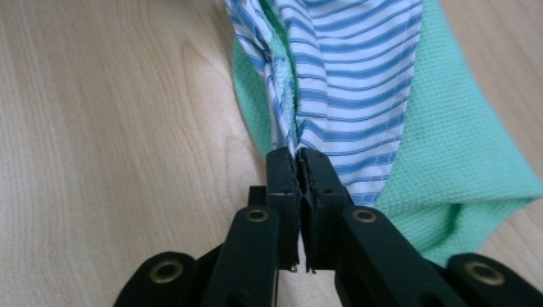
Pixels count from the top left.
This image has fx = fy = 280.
The estimated distance from the green cloth at (x=461, y=147) to point (x=378, y=206) is 7.0 cm.
Point (x=227, y=95) is at a depth of 14.0 cm.
The z-distance from the camera to point (x=140, y=253) is 11.3 cm.
The green cloth at (x=461, y=147) has a depth from the camera of 14.5 cm.
Between point (x=461, y=41) and the striped cloth at (x=348, y=82), the distance is 10.4 cm.
The striped cloth at (x=348, y=82) sits 13.5 cm from the camera.
